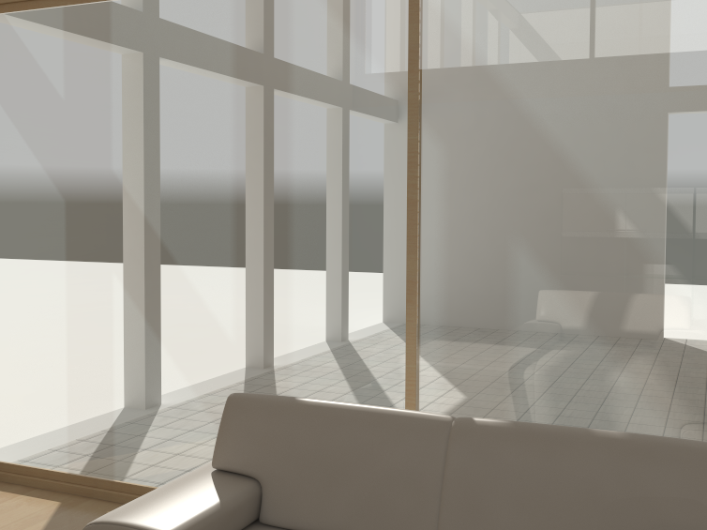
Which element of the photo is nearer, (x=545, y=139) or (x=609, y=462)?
(x=609, y=462)

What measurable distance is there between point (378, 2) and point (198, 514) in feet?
7.46

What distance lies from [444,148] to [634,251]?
888 millimetres

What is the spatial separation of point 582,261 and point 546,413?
65cm

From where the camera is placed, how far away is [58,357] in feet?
14.8

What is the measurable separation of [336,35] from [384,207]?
2.68 ft

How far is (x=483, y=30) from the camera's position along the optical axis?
3452 mm

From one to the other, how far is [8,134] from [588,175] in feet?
10.2

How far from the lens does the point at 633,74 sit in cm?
322

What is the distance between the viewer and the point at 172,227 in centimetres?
417

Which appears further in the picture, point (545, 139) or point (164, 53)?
point (164, 53)

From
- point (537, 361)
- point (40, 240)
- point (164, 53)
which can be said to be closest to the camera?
point (537, 361)

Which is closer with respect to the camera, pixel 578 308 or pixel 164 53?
pixel 578 308

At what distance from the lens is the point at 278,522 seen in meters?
2.89

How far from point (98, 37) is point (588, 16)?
2474 mm

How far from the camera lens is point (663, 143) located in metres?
3.20

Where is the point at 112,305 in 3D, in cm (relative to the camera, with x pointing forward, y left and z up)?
(435, 126, -21)

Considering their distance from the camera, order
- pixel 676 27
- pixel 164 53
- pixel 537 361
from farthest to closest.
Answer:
1. pixel 164 53
2. pixel 537 361
3. pixel 676 27

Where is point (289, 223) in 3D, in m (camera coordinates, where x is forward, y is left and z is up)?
(3.90, 0.30, 0.19)

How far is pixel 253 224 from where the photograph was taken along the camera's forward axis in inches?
157

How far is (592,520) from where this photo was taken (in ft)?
8.20

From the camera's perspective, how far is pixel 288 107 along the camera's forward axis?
152 inches

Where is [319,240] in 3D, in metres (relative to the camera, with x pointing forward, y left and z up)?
(3.84, 0.16, 0.11)
